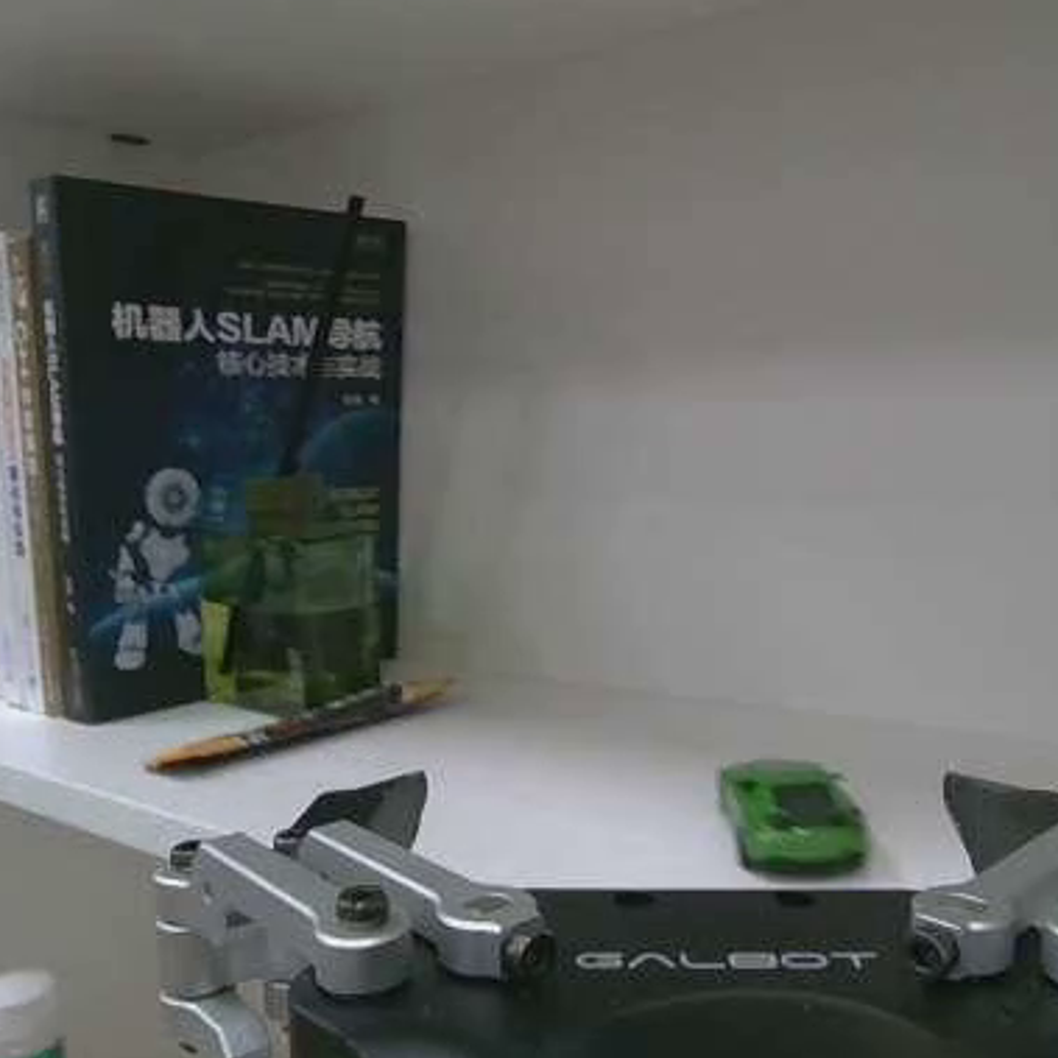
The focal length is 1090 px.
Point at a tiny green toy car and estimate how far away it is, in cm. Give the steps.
Pixel: (794, 813)
Edges: (727, 817), (861, 817)
Apparent size = 861 − 727 = 134 px
True size ≈ 4.1 cm
Depth = focal length × true size / apparent size = 1090 × 4.1 / 134 = 33.4 cm
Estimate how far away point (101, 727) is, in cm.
51.4
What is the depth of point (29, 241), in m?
0.502
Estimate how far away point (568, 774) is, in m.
0.427
